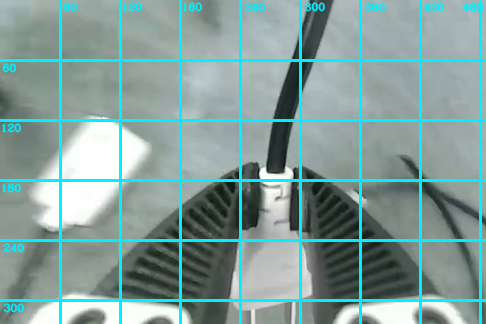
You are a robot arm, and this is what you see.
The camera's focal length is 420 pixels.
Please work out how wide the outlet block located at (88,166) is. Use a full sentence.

Side to side, the width of the outlet block located at (88,166) is about 3.9 centimeters.

